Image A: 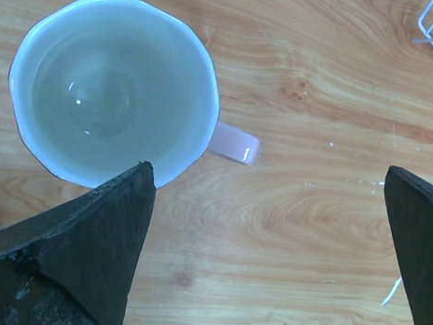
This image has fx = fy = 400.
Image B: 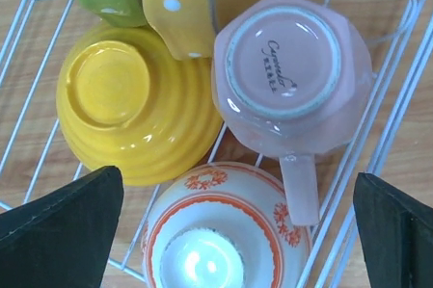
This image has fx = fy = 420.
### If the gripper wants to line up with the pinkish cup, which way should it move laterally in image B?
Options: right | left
right

